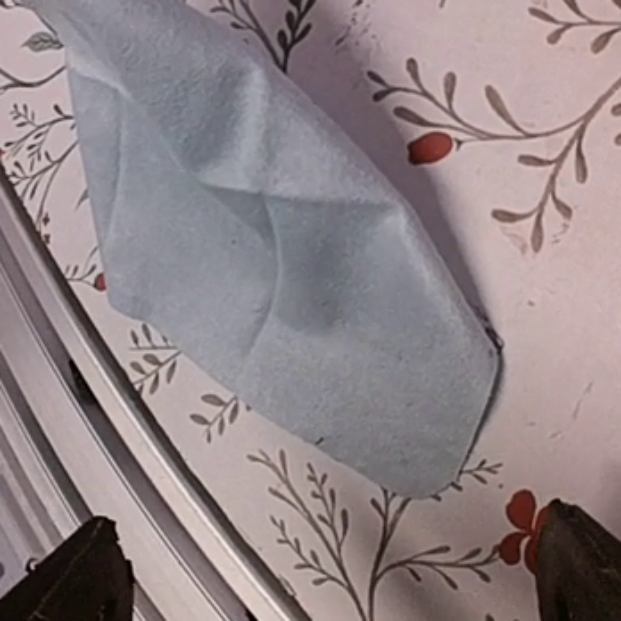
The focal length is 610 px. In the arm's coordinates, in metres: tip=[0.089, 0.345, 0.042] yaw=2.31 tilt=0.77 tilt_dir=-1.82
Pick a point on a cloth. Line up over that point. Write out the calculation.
Cloth: at (254, 232)
Where the gripper would land: (407, 502)
Offset right in the image ≈ -0.030 m
Offset up in the image ≈ 0.061 m
Image right, in the arm's axes = (cos(yaw), sin(yaw)) = (cos(2.31), sin(2.31)) = (-0.674, 0.739)
Image up, in the arm's axes = (-sin(yaw), cos(yaw)) = (-0.739, -0.674)
Move = offset right × image right + offset up × image up = -0.030 × (-0.674, 0.739) + 0.061 × (-0.739, -0.674) = (-0.025, -0.063) m
Goal = tip + move = (0.089, 0.345) + (-0.025, -0.063) = (0.064, 0.282) m
Distance to move = √((-0.025)² + (-0.063)²) = 0.068 m
Lined up before the move (within 0.02 m)? 0.068 ≥ 0.02, so no
